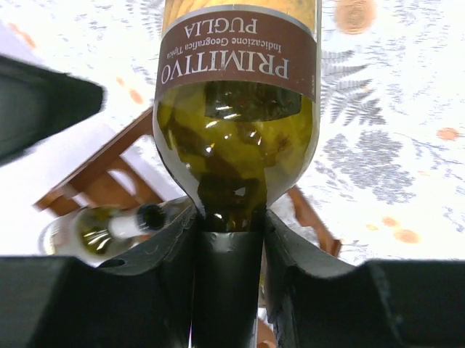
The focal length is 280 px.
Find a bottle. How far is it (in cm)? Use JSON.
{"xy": [236, 110], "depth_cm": 9.7}
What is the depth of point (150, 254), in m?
0.083
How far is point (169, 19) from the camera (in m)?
0.113
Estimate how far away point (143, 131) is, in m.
0.326
